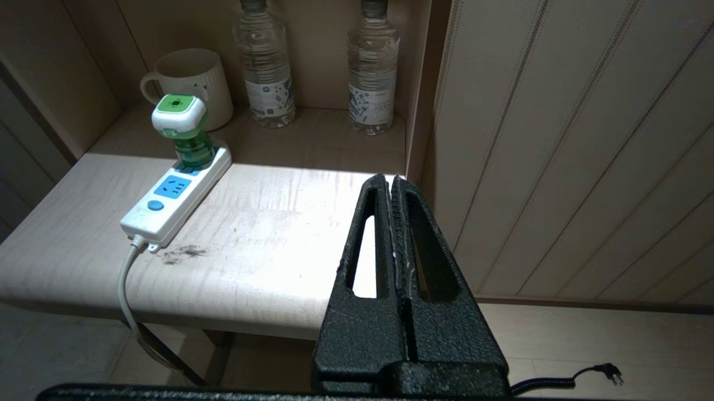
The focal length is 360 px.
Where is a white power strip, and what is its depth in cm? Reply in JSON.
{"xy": [154, 219], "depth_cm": 41.4}
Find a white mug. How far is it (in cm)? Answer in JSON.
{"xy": [204, 81], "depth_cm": 48.6}
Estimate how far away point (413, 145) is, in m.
0.381
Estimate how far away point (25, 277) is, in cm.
39.6
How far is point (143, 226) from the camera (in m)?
0.405
